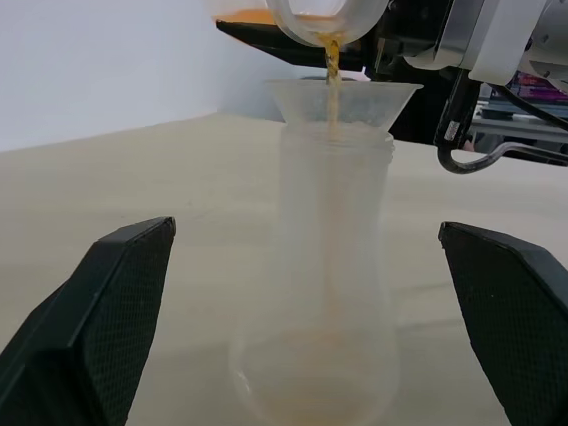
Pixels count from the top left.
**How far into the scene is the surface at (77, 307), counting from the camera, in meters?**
About 0.060 m

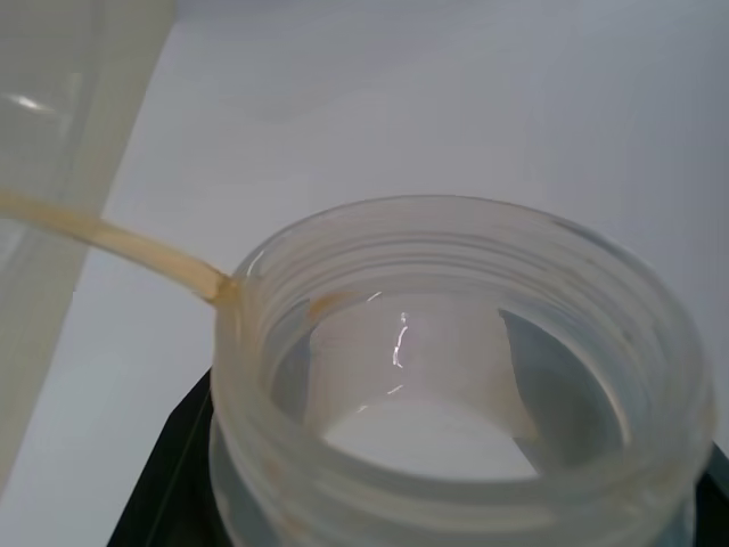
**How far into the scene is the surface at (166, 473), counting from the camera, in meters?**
About 0.063 m

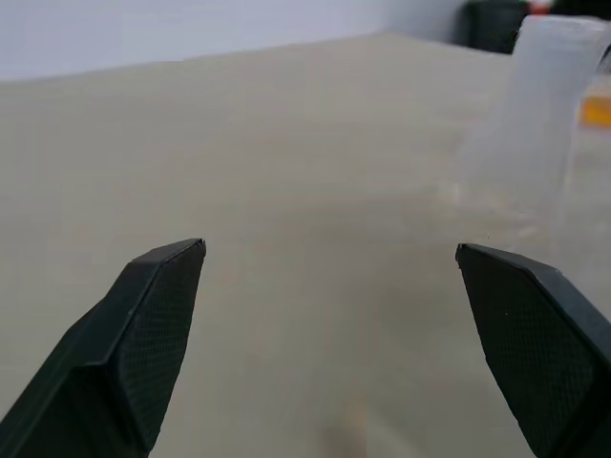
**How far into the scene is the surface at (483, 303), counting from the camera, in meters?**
About 0.089 m

